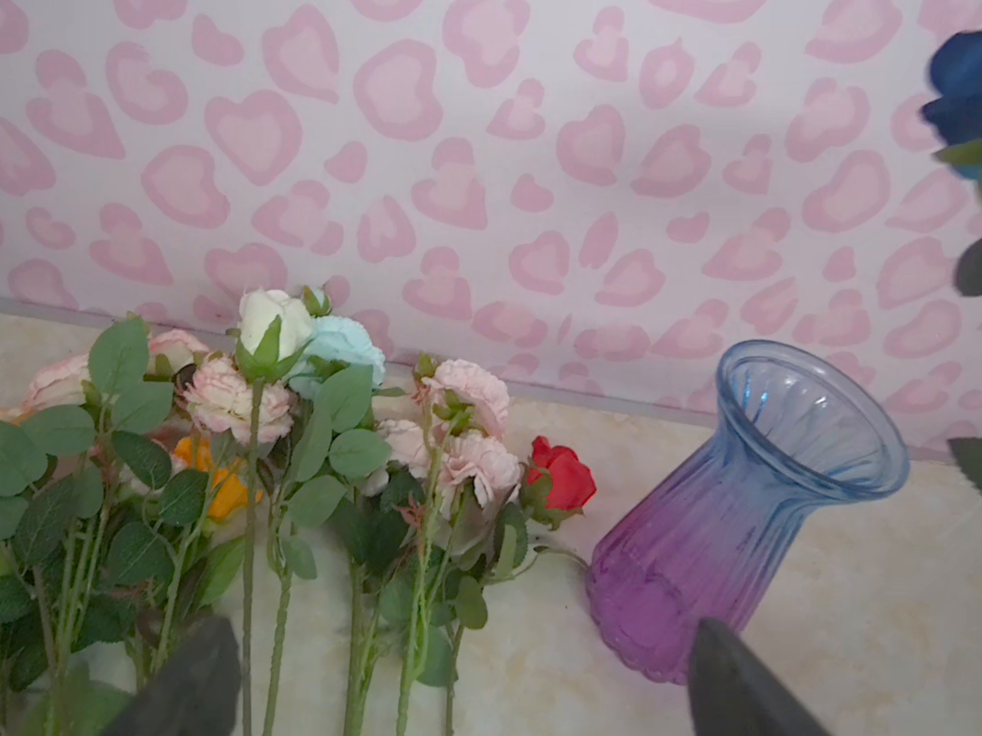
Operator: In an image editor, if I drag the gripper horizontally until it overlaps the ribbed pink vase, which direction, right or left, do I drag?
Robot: Right
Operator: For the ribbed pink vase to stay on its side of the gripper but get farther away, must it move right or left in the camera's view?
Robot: Right
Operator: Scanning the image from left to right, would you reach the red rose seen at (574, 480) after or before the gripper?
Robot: After
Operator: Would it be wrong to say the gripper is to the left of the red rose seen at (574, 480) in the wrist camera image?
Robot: No
